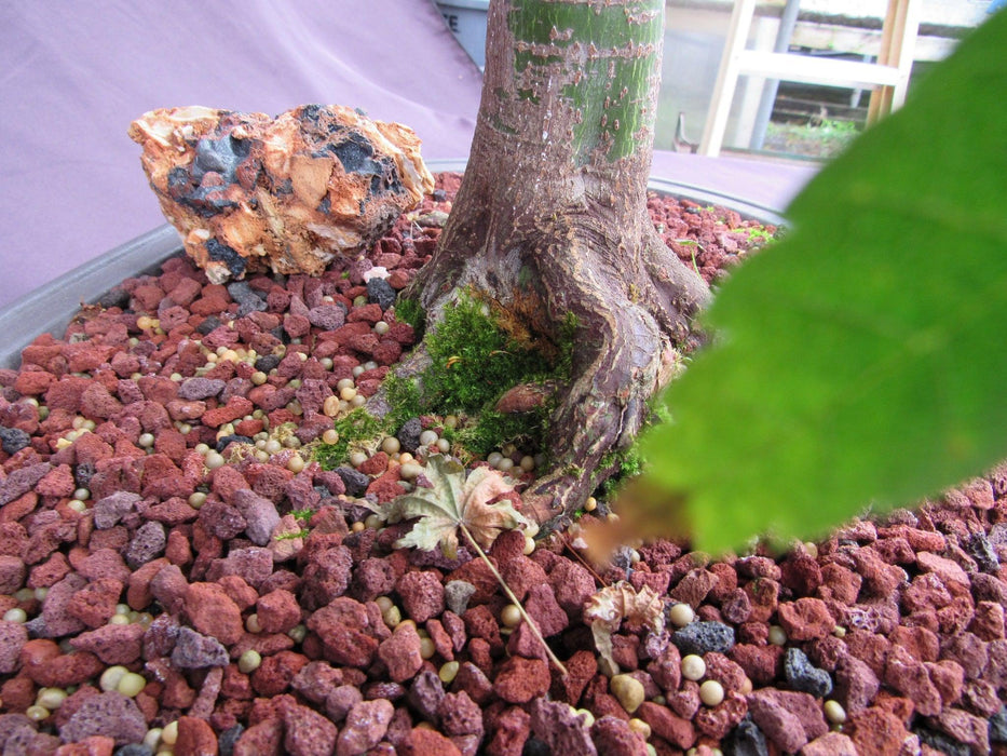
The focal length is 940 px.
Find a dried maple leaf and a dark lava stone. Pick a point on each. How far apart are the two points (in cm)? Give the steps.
Dried maple leaf: pixel (456, 508), depth ≈ 20.6 cm
Dark lava stone: pixel (704, 638), depth ≈ 19.6 cm
Offset in the image plane ≈ 5.8 cm
Depth offset = 20.6 − 19.6 = 1.0 cm
Total distance = √(offset in the image plane² + depth offset²) = √(5.8² + 1.0²) = 5.9 cm
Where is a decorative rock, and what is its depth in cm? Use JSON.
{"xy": [300, 172], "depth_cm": 28.6}
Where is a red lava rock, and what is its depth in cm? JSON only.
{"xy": [106, 719], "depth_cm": 17.9}
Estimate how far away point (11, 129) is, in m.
0.378
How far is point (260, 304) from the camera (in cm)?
29.9
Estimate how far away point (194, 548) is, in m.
0.216
